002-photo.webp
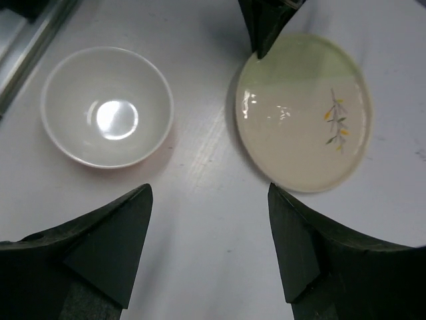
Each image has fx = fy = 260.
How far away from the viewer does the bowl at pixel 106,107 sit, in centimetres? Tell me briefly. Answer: The bowl at pixel 106,107 sits 27.9 centimeters from the camera.
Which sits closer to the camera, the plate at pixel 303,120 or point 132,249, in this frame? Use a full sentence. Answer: In this photo, of the plate at pixel 303,120 and point 132,249, the one closer to the camera is point 132,249.
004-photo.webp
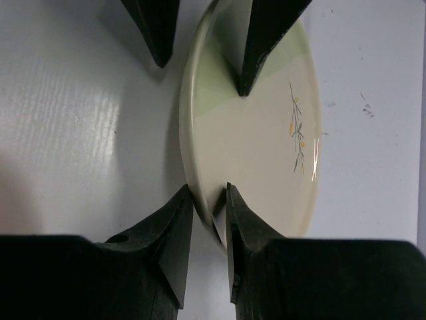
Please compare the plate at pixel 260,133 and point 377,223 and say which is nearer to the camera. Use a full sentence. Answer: The nearer to the camera, of the plate at pixel 260,133 and point 377,223, is the plate at pixel 260,133.
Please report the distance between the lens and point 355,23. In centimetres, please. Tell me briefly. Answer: Point 355,23 is at a depth of 35.2 centimeters.
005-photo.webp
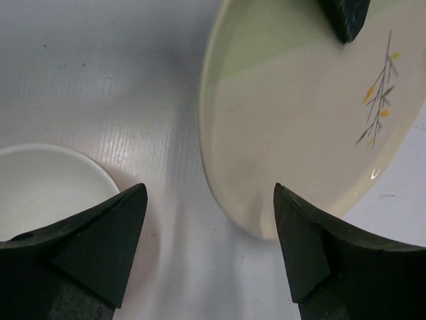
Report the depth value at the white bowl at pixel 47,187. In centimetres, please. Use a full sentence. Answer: Measured from the camera, the white bowl at pixel 47,187 is 18.6 centimeters away.
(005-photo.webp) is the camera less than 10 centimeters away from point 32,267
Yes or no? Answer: Yes
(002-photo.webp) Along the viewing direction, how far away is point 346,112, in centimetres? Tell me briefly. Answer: The camera sees point 346,112 at a depth of 38.3 centimeters.
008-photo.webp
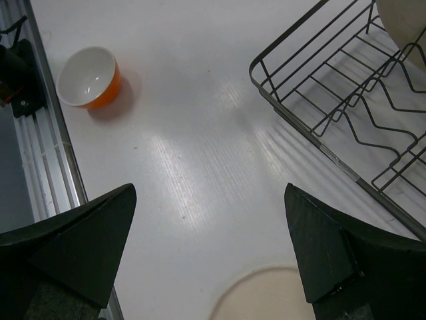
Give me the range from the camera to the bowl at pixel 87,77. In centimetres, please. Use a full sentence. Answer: The picture puts the bowl at pixel 87,77 at a depth of 48.0 centimeters.
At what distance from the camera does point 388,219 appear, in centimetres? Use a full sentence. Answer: Seen from the camera, point 388,219 lies at a depth of 31.7 centimeters.
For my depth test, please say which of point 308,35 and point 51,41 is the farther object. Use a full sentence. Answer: Seen from the camera, of point 308,35 and point 51,41 the further one is point 51,41.
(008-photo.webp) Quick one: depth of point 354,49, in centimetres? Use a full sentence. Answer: Judging by eye, point 354,49 is 39.2 centimeters from the camera.
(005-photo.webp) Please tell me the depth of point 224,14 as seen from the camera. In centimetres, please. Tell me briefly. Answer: In camera coordinates, point 224,14 has a depth of 10.4 centimeters.
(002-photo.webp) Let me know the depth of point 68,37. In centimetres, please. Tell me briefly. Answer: Point 68,37 lies at roughly 29.1 centimeters from the camera.
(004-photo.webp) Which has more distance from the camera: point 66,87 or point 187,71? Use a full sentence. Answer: Checking point 187,71 against point 66,87, the farther from the camera turns out to be point 66,87.
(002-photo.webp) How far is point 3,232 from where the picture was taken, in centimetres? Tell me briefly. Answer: Along the camera's viewing axis, point 3,232 is 25.7 centimeters out.
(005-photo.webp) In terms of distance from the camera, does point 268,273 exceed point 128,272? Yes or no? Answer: Yes
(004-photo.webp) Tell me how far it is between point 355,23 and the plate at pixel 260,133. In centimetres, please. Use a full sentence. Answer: A string stretched from point 355,23 to the plate at pixel 260,133 would measure 28.7 centimeters.
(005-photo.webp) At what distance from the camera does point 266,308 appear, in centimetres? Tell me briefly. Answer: The z-distance from the camera to point 266,308 is 21.9 centimeters.
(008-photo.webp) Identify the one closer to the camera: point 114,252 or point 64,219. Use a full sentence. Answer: Comparing point 114,252 with point 64,219, the nearer to the camera is point 64,219.
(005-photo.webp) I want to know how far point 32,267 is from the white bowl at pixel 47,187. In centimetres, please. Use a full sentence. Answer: A straight line from point 32,267 to the white bowl at pixel 47,187 would be 14.9 centimeters long.
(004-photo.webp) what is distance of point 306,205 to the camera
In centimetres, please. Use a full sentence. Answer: Judging by eye, point 306,205 is 24.3 centimeters from the camera.
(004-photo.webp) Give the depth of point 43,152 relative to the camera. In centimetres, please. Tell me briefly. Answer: The scene depth at point 43,152 is 15.8 centimeters.
